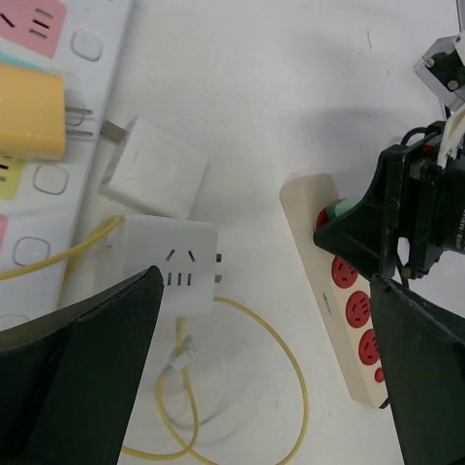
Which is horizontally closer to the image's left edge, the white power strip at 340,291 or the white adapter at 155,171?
the white adapter
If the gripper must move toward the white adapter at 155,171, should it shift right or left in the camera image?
left
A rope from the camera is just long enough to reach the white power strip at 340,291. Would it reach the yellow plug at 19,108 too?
yes
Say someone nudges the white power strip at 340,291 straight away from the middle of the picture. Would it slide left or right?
right
